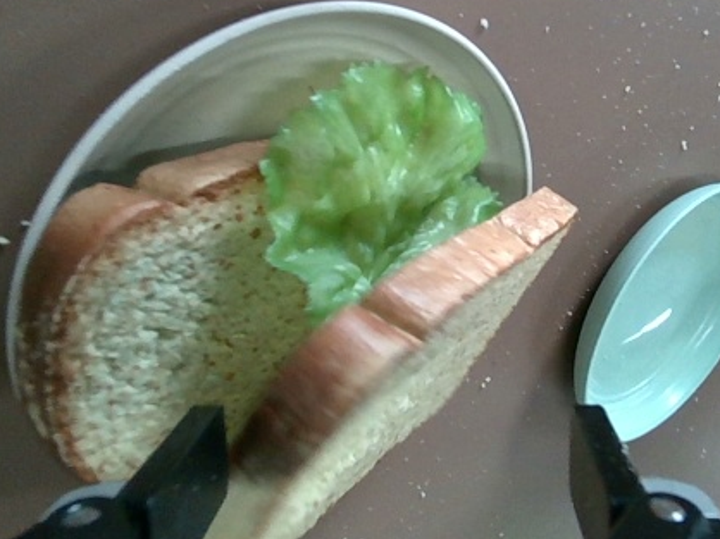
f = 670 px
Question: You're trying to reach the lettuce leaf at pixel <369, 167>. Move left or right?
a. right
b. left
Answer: b

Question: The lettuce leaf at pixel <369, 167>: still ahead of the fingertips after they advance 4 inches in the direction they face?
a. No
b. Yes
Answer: a

